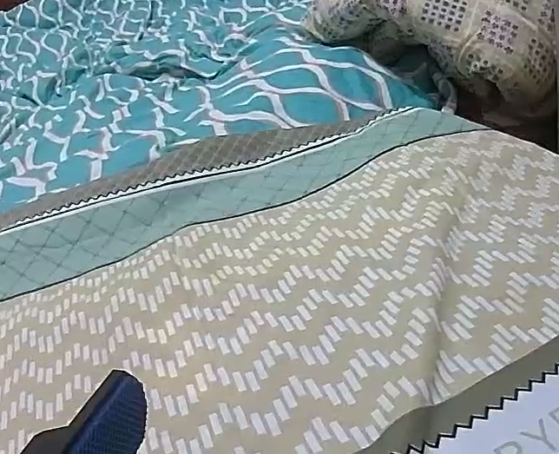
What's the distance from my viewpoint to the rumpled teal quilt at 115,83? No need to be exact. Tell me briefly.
Around 109 cm.
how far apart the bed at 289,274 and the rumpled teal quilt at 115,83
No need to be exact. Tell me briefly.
Somewhere around 87 cm.
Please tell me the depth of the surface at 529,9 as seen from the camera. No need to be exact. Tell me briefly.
Roughly 60 cm from the viewpoint.
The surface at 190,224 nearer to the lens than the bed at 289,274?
no
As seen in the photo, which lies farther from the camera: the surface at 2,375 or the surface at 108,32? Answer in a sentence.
The surface at 108,32 sits farther back.
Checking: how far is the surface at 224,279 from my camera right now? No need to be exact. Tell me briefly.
About 38 cm.
